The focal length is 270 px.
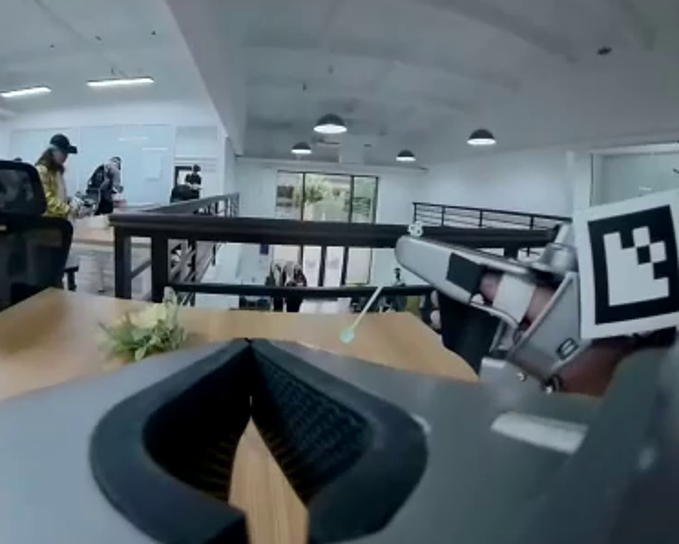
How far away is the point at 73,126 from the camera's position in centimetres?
311.1

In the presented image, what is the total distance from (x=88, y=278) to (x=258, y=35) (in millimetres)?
4185

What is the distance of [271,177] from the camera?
5.834 meters

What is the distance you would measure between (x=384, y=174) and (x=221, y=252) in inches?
174.96

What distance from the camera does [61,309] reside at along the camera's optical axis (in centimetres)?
52.9

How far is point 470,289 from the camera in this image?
0.181 meters

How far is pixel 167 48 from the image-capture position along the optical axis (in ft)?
9.940

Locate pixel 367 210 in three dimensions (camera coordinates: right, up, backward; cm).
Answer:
(69.5, 141.4, -653.0)

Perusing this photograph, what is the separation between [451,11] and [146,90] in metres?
5.464

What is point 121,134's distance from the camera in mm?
3564

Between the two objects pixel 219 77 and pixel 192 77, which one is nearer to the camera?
pixel 219 77

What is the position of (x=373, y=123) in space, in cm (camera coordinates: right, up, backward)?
(93.0, 335.4, -589.1)

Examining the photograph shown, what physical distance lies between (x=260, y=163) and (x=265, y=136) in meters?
0.727

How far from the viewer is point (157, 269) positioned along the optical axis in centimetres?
80.0

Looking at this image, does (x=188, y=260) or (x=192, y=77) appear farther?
(x=192, y=77)

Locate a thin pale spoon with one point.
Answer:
(364,313)

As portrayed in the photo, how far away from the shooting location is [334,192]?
6.245 meters

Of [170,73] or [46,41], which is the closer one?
[46,41]
